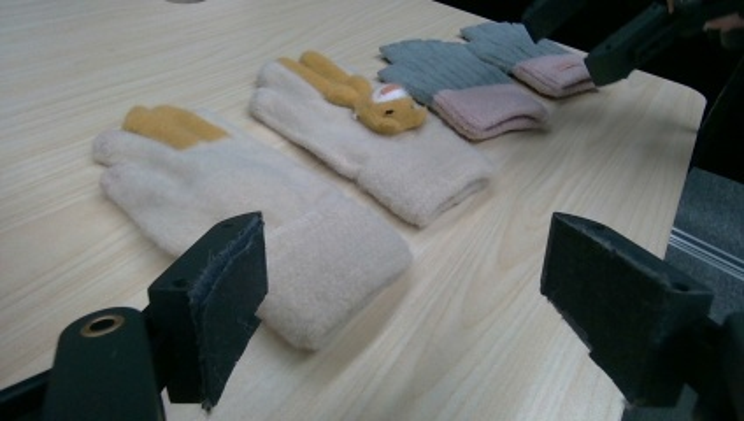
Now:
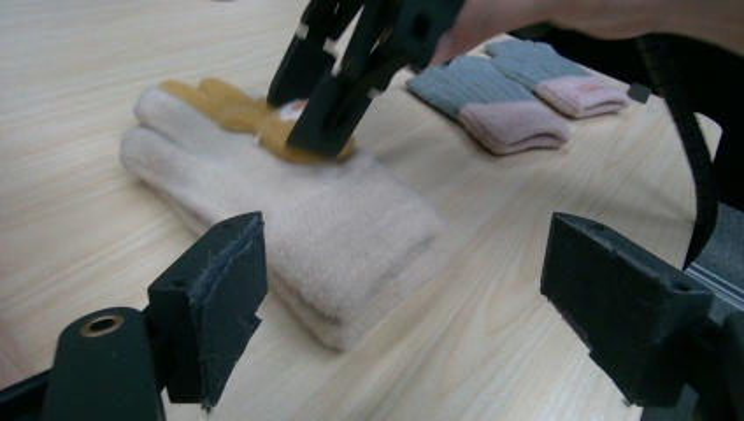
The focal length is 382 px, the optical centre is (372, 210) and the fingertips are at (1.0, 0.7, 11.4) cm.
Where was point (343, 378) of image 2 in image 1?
[312, 381]
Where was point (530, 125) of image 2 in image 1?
[507, 108]
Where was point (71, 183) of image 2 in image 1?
[25, 201]
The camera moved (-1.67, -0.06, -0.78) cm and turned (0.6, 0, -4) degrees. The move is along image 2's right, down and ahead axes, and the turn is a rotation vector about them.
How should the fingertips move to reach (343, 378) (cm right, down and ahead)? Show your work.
Same point in image 1: (312, 381)
Lens distortion: small
Without the rotation = (312, 381) rotated by (-0.6, 0, 4) degrees = (300, 381)
Disparity in x = 300 - 343 = -43 px
Pixels from centre = 300 - 372 = -72 px
Depth = (focal length * move right - pixels from centre * move ahead) / disparity = (382 * (-1.67) - (-72) * (-0.78)) / (-43) = (-637.94 - 56.16) / (-43) = -694.1 / (-43) = 16.1 cm
Right of the camera = (x - centre x) * depth / focal length = (343 - 372) * 16.1 / 382 = -1.2 cm
Down from the camera = (y - centre y) * depth / focal length = (378 - 210) * 16.1 / 382 = 7.1 cm
Offset = (right, down, depth) - fingertips = (-1.2, 7.1, 16.1) - (1.0, 0.7, 11.4) = (-2.2, 6.4, 4.7) cm
Between the fingers? no
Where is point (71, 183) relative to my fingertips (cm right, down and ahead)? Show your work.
Same point in image 1: (25, 201)
Lens distortion: small
Without the rotation = (25, 201) rotated by (-0.6, 0, 4) degrees = (27, 181)
Disparity in x = 27 - 71 = -44 px
Pixels from centre = 27 - 372 = -345 px
Depth = (focal length * move right - pixels from centre * move ahead) / disparity = (382 * (-1.67) - (-345) * (-0.78)) / (-44) = (-637.94 - 269.1) / (-44) = -907.04 / (-44) = 20.6 cm
Right of the camera ≈ -16.4 cm
Down from the camera ≈ -1.5 cm
Offset = (right, down, depth) - fingertips = (-16.4, -1.5, 20.6) - (1.0, 0.7, 11.4) = (-17.4, -2.2, 9.2) cm
Between the fingers? no
